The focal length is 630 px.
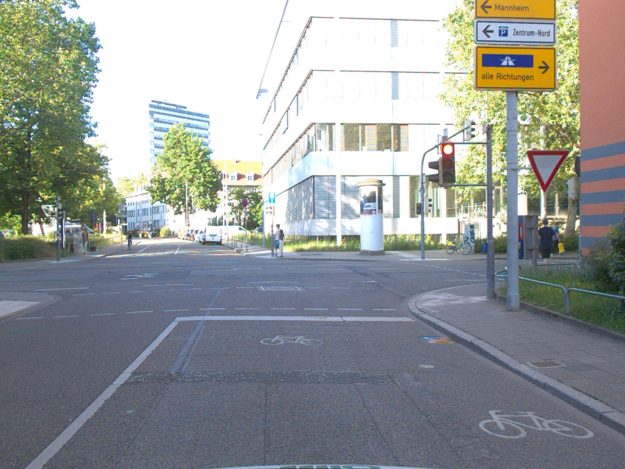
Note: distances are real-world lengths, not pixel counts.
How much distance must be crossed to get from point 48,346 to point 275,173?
68.3 meters

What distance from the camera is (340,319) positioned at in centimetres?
1116

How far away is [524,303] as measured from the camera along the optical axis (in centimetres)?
1169

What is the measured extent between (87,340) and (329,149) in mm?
39046

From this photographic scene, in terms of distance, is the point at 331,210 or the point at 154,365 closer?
the point at 154,365

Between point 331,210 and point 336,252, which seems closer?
point 336,252

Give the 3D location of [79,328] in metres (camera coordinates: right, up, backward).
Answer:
(-3.96, -1.52, -10.62)

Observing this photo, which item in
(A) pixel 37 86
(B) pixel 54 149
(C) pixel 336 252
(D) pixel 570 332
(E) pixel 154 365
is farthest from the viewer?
(B) pixel 54 149

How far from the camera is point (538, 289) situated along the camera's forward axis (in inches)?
495

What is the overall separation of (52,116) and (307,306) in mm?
26782

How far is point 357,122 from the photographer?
47459 millimetres

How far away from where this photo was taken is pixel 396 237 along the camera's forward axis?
40.7m

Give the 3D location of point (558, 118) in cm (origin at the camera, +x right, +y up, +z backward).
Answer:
(1285, 578, -3331)

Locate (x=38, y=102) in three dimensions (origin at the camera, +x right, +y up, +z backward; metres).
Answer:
(-14.22, 6.53, -32.35)

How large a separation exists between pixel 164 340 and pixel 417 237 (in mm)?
33861

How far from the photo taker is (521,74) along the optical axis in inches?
443

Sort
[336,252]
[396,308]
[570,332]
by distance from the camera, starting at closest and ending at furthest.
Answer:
[570,332] → [396,308] → [336,252]

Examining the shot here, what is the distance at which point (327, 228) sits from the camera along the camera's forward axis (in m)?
47.2

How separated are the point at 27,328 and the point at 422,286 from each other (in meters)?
10.2

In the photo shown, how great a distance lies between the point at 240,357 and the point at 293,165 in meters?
52.4

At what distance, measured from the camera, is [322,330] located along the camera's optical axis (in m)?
10.00

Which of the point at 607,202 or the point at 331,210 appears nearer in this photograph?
the point at 607,202

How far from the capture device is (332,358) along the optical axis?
7845 millimetres
